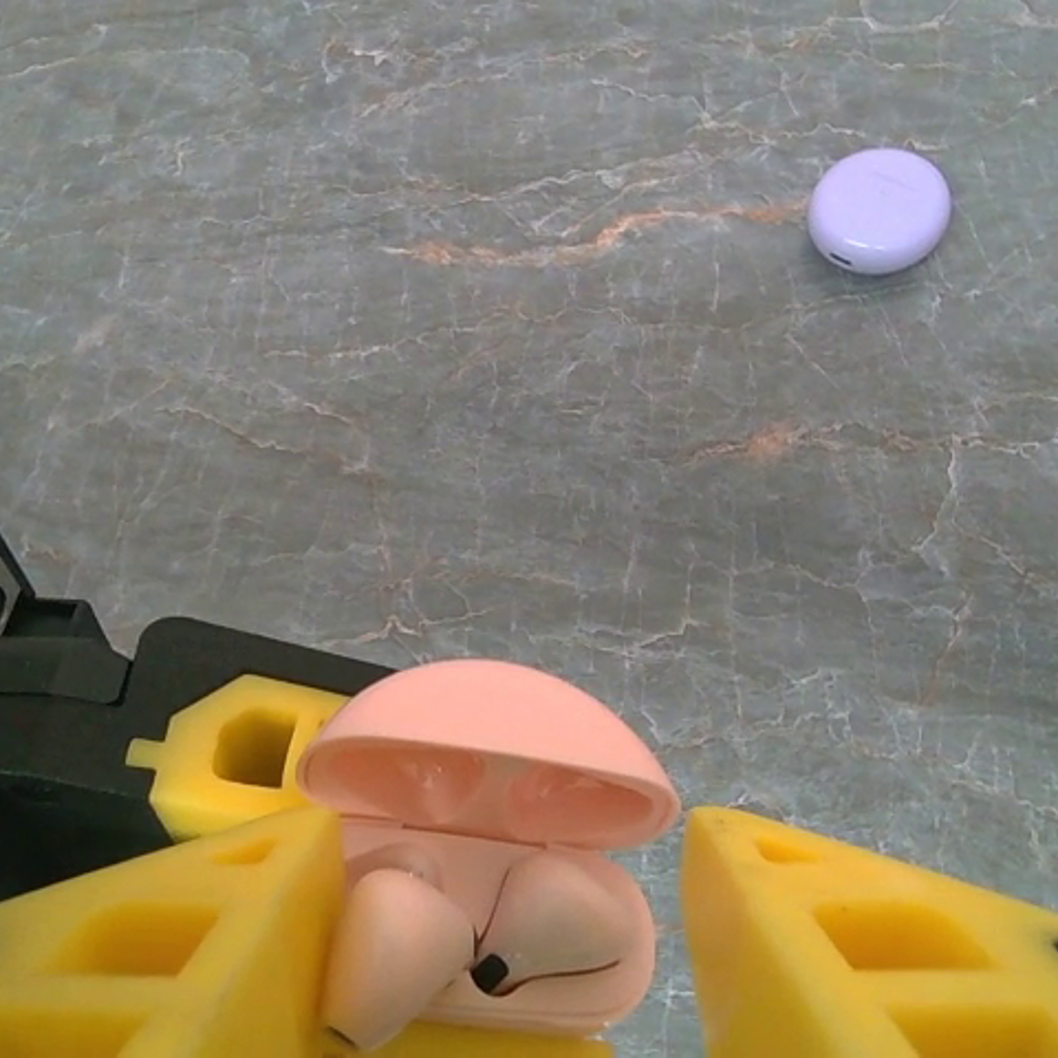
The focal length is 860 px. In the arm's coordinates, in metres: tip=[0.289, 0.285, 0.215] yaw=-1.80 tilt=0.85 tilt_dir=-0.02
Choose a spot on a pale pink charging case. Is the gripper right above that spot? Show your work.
Pale pink charging case: pixel (490, 849)
Going straight down, the gripper lands at: (535, 846)
Offset right in the image ≈ -0.006 m
Offset up in the image ≈ 0.000 m
Image right, in the arm's axes = (cos(yaw), sin(yaw)) = (cos(-1.80), sin(-1.80)) = (-0.227, -0.974)
Image up, in the arm's axes = (-sin(yaw), cos(yaw)) = (0.974, -0.227)
Move = offset right × image right + offset up × image up = -0.006 × (-0.227, -0.974) + 0.000 × (0.974, -0.227) = (0.001, 0.006) m
Target = tip + move = (0.289, 0.285) + (0.001, 0.006) = (0.290, 0.291) m
Distance to move = √(0.001² + 0.006²) = 0.006 m
Lined up (within 0.02 m)? 0.006 < 0.02, so yes
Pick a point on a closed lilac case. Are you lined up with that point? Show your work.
Closed lilac case: pixel (878, 210)
Going straight down, the gripper lands at: (535, 846)
Offset right in the image ≈ 0.095 m
Offset up in the image ≈ 0.216 m
Image right, in the arm's axes = (cos(yaw), sin(yaw)) = (cos(-1.80), sin(-1.80)) = (-0.227, -0.974)
Image up, in the arm's axes = (-sin(yaw), cos(yaw)) = (0.974, -0.227)
Move = offset right × image right + offset up × image up = 0.095 × (-0.227, -0.974) + 0.216 × (0.974, -0.227) = (0.189, -0.142) m
Target = tip + move = (0.289, 0.285) + (0.189, -0.142) = (0.478, 0.143) m
Distance to move = √(0.189² + (-0.142)²) = 0.236 m
Lined up (within 0.02 m)? 0.236 ≥ 0.02, so no
